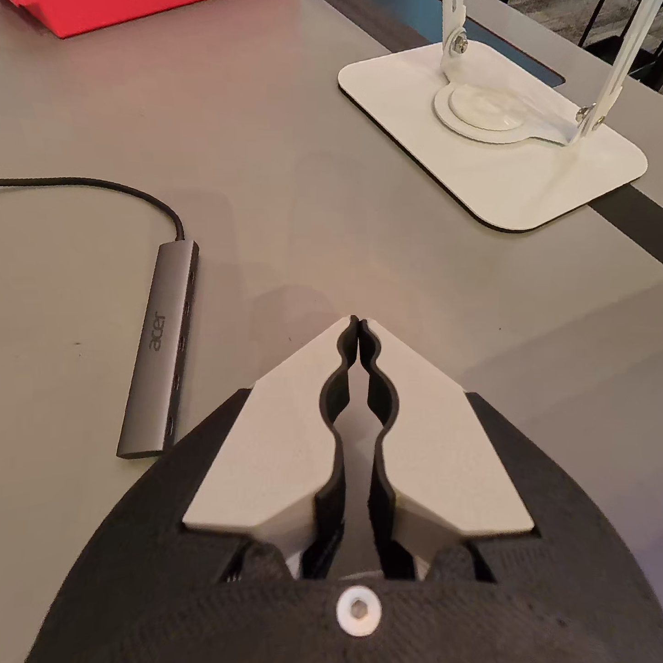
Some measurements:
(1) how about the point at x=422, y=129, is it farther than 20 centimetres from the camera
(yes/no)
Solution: yes
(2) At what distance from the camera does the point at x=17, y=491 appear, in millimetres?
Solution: I'd estimate 159 millimetres.
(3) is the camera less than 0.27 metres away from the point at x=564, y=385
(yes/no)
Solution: yes
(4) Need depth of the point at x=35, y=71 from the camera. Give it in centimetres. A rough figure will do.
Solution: That's 33 centimetres.
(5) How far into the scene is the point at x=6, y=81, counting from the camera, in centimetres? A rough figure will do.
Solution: Estimated at 32 centimetres.
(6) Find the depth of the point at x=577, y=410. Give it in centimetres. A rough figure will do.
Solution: About 17 centimetres from the camera.
